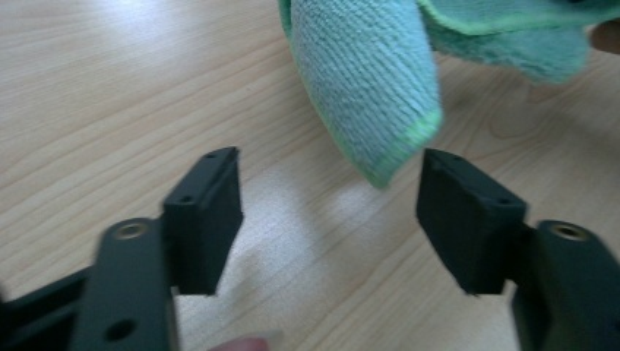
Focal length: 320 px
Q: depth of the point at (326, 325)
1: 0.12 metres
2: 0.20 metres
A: 1
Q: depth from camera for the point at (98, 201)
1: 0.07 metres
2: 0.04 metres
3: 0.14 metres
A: 3
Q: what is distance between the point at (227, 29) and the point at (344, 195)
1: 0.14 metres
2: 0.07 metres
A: 1
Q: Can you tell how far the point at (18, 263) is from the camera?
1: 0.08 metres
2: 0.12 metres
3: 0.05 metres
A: 2
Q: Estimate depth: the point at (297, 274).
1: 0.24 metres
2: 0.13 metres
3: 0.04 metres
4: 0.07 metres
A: 2
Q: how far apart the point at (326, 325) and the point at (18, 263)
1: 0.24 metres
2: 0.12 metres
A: 2
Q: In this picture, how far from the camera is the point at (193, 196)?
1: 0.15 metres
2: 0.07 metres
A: 2
